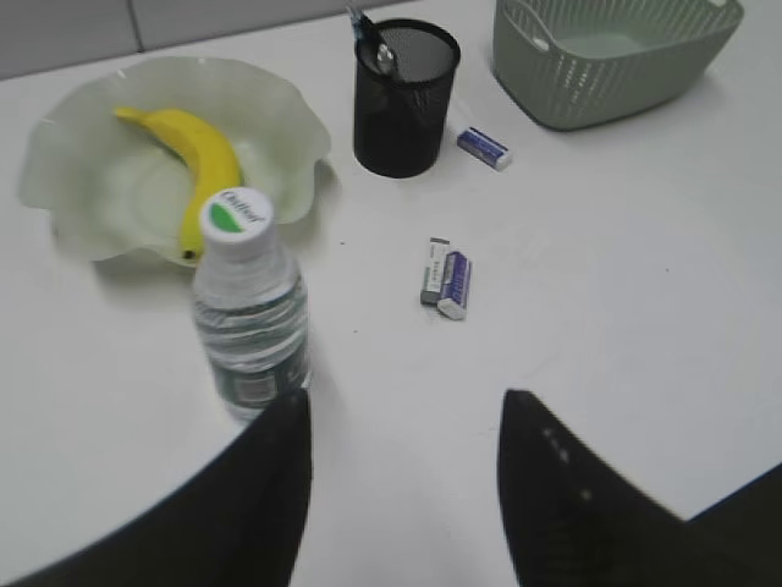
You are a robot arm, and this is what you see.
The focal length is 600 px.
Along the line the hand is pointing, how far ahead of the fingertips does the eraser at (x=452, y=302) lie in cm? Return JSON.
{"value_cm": 28.8}
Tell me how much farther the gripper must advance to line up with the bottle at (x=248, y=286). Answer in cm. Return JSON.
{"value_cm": 15.4}
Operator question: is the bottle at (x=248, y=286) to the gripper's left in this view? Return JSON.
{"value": true}
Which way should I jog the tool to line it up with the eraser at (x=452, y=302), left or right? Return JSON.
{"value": "right"}
